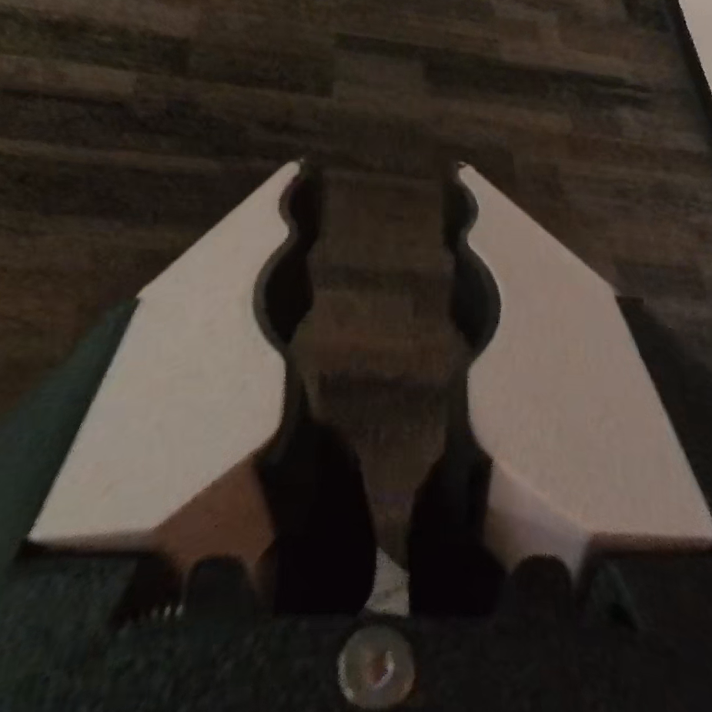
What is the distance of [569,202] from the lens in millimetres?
1604

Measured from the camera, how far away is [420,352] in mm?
1407

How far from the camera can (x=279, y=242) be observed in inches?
4.13

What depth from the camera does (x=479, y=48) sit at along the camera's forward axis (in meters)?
1.728

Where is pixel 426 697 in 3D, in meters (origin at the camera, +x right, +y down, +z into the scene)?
(0.006, 0.025, 0.055)

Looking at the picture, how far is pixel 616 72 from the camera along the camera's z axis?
1.794 meters

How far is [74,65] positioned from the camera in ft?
4.860

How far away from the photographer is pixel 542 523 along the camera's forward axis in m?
0.070

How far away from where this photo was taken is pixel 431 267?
1.475m

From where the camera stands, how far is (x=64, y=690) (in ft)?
0.184
